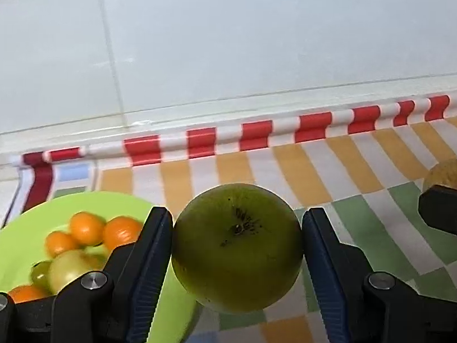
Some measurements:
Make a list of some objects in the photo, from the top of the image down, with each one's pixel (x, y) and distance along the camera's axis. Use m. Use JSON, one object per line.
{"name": "orange fruit", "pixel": [87, 228], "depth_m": 0.282}
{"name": "orange fruit", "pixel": [120, 231], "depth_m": 0.268}
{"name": "orange fruit", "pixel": [56, 242], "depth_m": 0.264}
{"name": "orange fruit", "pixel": [25, 293], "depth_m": 0.207}

